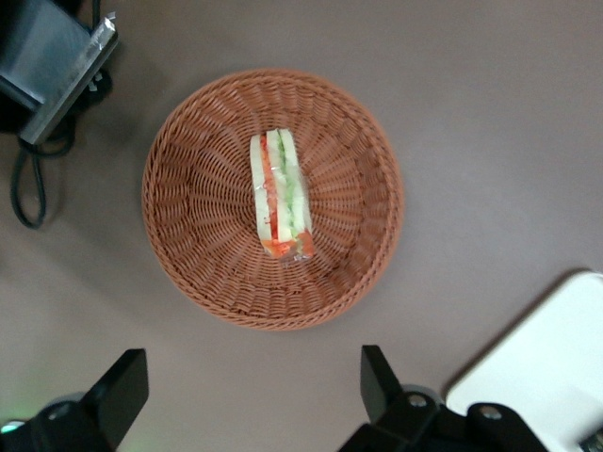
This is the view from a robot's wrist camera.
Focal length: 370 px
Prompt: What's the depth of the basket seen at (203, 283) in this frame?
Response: around 44.7 centimetres

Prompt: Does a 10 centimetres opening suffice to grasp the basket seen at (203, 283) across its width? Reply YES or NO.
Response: NO

